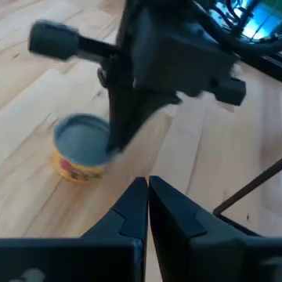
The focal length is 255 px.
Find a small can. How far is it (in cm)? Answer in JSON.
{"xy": [80, 149], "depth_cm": 23.8}
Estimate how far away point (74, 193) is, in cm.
24.0
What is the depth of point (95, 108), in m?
0.317
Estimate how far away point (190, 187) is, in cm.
28.7
